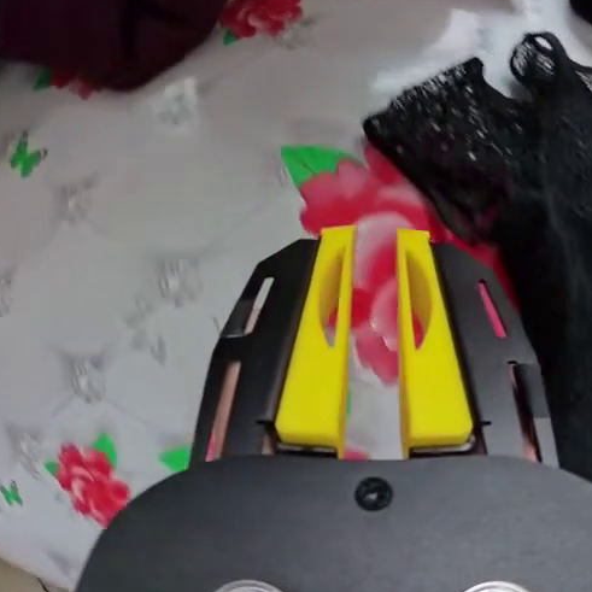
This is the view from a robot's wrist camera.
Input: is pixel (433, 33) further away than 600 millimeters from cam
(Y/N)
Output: N
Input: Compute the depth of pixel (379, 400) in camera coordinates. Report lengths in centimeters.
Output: Roughly 30.7 centimeters from the viewpoint.
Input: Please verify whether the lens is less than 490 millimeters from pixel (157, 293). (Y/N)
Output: Y
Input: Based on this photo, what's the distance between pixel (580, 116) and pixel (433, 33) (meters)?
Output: It's about 0.207 meters.
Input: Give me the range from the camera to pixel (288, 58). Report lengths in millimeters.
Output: About 312 millimeters.
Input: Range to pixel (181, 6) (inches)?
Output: Approximately 10.7 inches.
